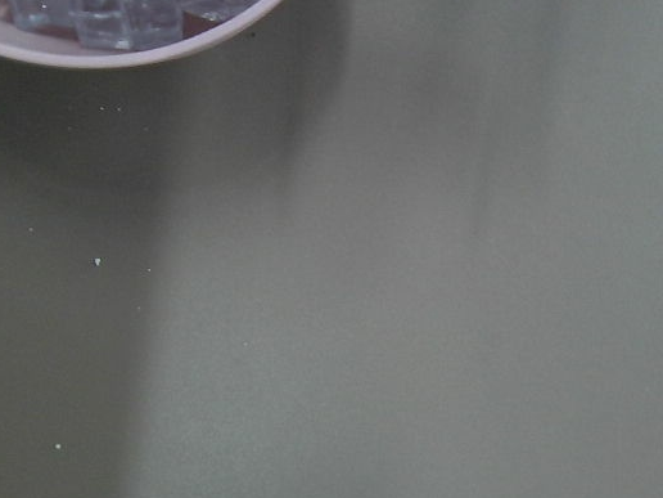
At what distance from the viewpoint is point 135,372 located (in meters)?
0.303

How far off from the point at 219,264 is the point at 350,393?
96 mm

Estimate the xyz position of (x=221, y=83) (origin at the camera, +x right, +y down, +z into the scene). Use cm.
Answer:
(-5.3, -8.0, 28.8)

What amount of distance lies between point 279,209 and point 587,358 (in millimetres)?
182

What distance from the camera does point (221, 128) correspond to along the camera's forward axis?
291mm

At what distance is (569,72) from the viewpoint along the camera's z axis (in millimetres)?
297

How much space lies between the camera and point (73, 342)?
0.300 m

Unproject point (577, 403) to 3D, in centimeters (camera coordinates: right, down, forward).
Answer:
(13.3, 8.4, 32.0)

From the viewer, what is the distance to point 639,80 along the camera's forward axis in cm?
30.0

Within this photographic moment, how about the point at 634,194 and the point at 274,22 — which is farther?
the point at 634,194

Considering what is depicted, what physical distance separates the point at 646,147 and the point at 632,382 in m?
0.126

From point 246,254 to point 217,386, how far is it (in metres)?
0.071

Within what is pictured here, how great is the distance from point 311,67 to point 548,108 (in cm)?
12.0

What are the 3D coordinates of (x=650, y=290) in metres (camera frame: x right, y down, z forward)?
(0.170, 0.022, 0.314)

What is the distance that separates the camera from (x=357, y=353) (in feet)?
1.014

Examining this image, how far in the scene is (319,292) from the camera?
0.304 meters

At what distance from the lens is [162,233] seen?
295 mm

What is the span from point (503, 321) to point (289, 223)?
123 millimetres

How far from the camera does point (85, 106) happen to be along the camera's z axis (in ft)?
0.937
